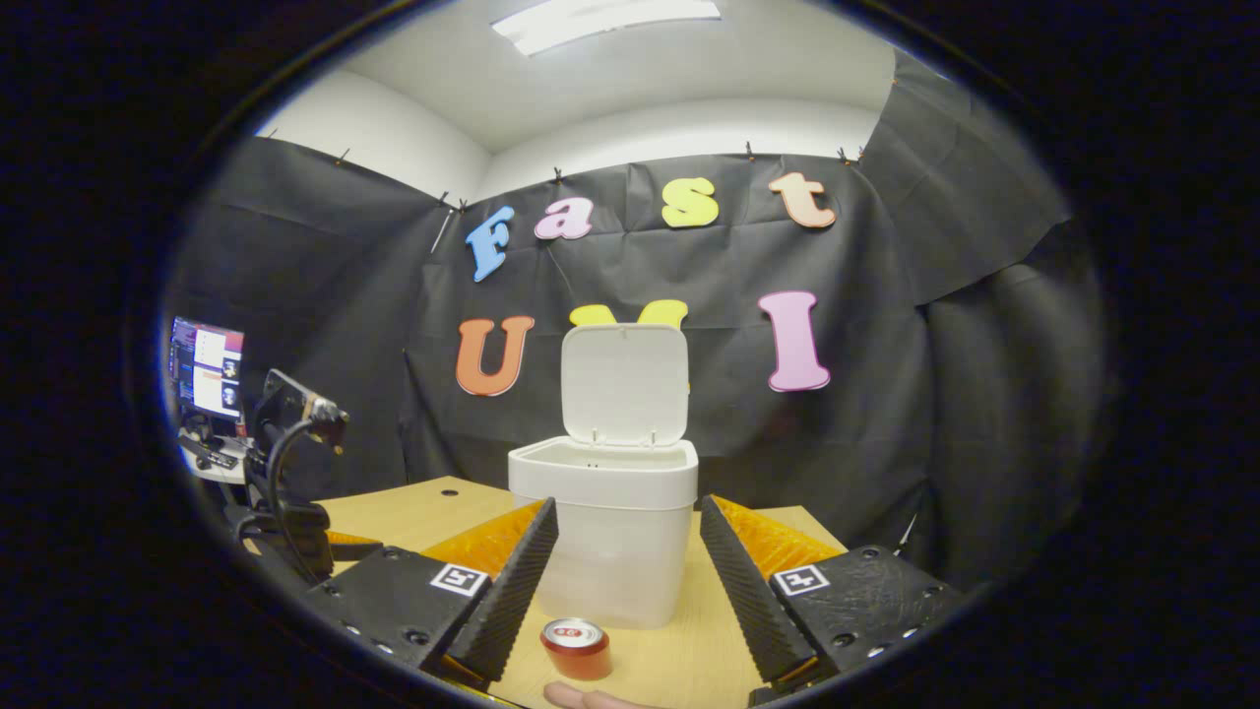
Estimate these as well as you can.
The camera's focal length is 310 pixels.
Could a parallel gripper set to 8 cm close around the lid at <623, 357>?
no

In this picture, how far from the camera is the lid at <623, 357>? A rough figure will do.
0.47 m

